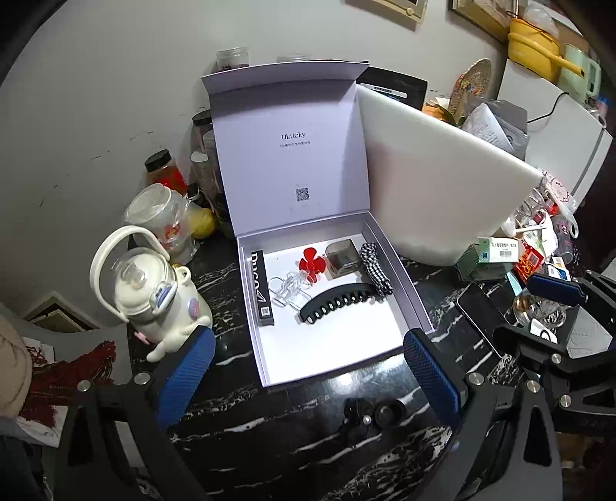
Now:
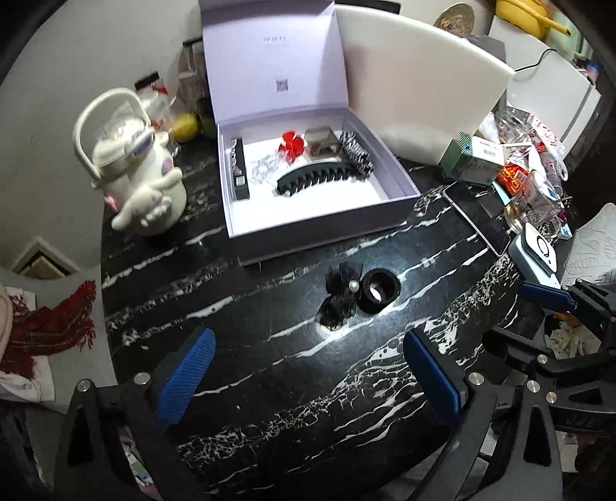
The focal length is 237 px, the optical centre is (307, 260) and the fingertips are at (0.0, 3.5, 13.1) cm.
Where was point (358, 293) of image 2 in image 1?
[370, 424]
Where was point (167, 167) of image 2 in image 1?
[194, 309]
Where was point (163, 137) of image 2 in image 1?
[186, 272]
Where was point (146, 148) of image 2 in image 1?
[172, 302]
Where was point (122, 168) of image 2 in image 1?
[150, 317]
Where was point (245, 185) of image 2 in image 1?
[270, 315]
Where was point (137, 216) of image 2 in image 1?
[170, 353]
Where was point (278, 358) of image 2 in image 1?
[303, 465]
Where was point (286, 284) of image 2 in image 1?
[310, 409]
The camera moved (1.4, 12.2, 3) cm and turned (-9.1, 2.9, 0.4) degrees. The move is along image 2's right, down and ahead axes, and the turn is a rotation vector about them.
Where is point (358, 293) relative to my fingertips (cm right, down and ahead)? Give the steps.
In image 1: (370, 424)
Lens distortion: too large to triangulate
Depth ≈ 23.4 cm
Right of the camera ≈ 5.2 cm
Down from the camera ≈ 3.3 cm
Offset = (right, down, depth) - fingertips = (5.2, 3.3, 23.4) - (0.0, 3.5, 13.1) = (5.2, -0.2, 10.3) cm
Is that point where the fingertips would close? no
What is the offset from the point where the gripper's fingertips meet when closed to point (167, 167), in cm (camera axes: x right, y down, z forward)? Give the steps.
In image 1: (194, 309)
Lens distortion: too large to triangulate
Depth ≈ 21.5 cm
Right of the camera ≈ -15.5 cm
Down from the camera ≈ -10.4 cm
Offset = (right, down, depth) - fingertips = (-15.5, -10.4, 21.5) - (0.0, 3.5, 13.1) = (-15.5, -13.9, 8.4) cm
Is that point where the fingertips would close? no
